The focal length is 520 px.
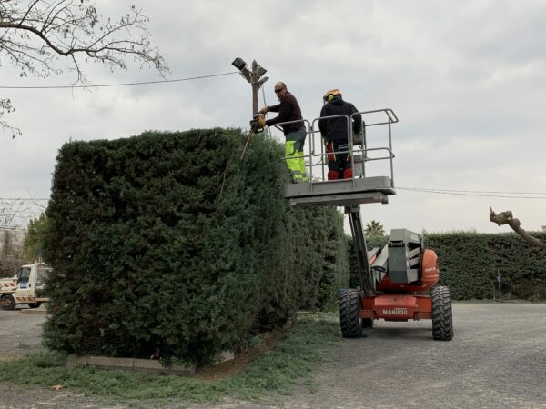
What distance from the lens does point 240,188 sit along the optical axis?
709cm

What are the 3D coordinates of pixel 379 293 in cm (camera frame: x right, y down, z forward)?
(230, 193, 1122)

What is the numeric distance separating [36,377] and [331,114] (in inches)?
228

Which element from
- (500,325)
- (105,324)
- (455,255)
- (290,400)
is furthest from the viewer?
(455,255)

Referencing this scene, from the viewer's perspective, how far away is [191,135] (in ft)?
23.4

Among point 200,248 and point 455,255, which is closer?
point 200,248

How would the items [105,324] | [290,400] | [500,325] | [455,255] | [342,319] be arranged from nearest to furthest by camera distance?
[290,400]
[105,324]
[342,319]
[500,325]
[455,255]

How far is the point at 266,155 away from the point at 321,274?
6722 mm

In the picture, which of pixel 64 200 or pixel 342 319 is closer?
pixel 64 200

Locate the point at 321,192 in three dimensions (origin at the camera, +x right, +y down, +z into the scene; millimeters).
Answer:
(746, -188, 7910)

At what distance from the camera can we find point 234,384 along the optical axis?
651 cm

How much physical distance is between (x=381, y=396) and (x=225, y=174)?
3.44 m

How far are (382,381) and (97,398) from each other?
3705 millimetres

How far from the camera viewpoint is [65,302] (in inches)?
289

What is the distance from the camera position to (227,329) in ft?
22.6

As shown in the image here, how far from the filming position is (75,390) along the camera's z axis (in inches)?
251

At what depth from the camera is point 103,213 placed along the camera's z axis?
7234 mm

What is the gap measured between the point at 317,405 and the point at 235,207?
268 centimetres

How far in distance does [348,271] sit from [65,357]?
1307 centimetres

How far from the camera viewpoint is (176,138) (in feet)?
23.5

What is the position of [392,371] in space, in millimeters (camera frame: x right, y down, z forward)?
(1776, 2478, 7656)

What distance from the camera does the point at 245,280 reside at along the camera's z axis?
23.5 ft

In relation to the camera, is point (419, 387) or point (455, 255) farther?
point (455, 255)
